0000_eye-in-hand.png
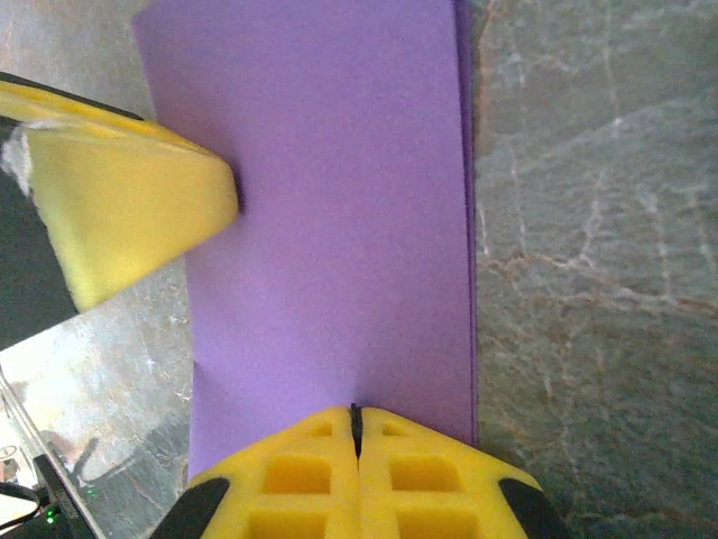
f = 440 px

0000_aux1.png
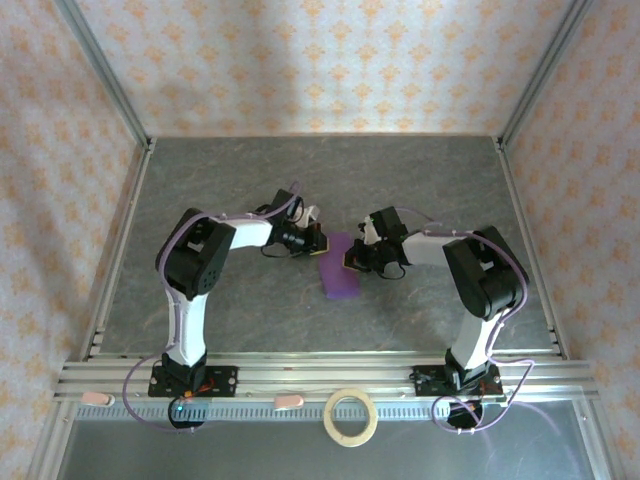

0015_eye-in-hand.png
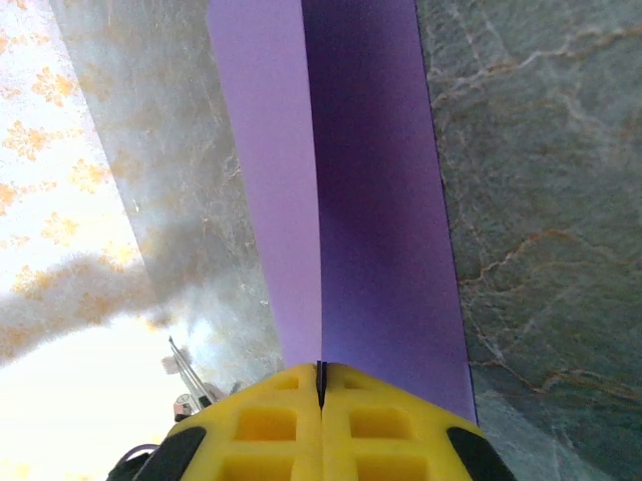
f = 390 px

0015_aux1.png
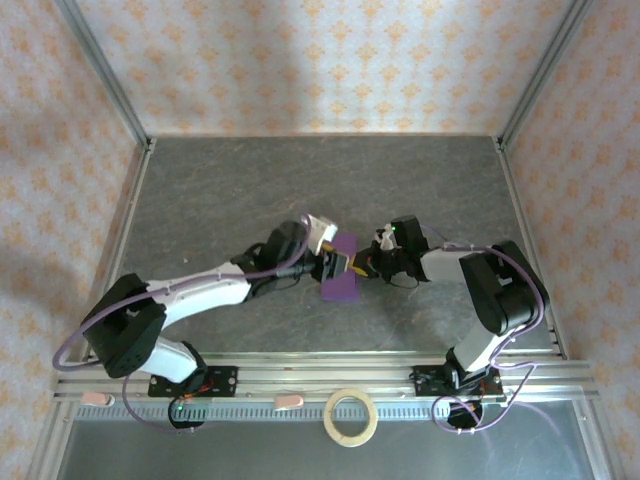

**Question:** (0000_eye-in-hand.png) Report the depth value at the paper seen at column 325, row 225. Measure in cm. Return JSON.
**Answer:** {"value_cm": 8.7}

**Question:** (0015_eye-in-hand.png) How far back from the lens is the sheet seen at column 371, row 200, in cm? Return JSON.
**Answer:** {"value_cm": 9.5}

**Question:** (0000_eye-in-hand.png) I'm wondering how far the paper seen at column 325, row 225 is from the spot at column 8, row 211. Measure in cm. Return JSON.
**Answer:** {"value_cm": 5.5}

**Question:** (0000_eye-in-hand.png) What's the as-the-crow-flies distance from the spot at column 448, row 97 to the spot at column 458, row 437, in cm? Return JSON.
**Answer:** {"value_cm": 5.6}

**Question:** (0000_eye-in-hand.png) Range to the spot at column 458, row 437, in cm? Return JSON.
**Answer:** {"value_cm": 7.6}

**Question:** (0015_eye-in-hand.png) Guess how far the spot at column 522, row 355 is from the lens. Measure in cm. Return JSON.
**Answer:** {"value_cm": 7.7}

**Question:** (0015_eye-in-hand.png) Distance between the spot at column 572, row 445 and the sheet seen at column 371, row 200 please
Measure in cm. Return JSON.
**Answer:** {"value_cm": 6.4}

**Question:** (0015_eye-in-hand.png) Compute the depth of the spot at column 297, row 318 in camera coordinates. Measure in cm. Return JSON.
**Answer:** {"value_cm": 16.5}

